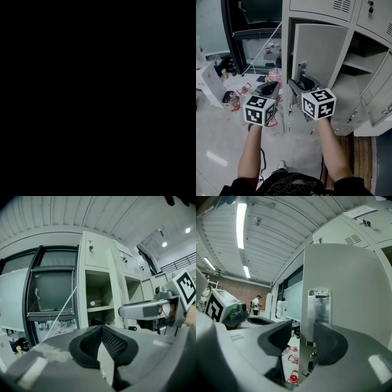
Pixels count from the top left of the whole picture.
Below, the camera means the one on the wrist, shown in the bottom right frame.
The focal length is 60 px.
### Check whether the distance from the camera to the surface at (303, 244) exceeds 3 m.
[A] No
[B] Yes
A

### Check whether the distance from the camera to the surface at (303, 260) exceeds 0.78 m.
[A] Yes
[B] No
A

### Check whether the distance from the camera to the surface at (276, 251) exceeds 2.6 m.
[A] No
[B] Yes
A

### Check whether the distance from the camera to the surface at (274, 299) exceeds 2.2 m.
[A] Yes
[B] No
A

### Check whether the distance from the camera to the surface at (302, 276) exceeds 3 m.
[A] Yes
[B] No
B

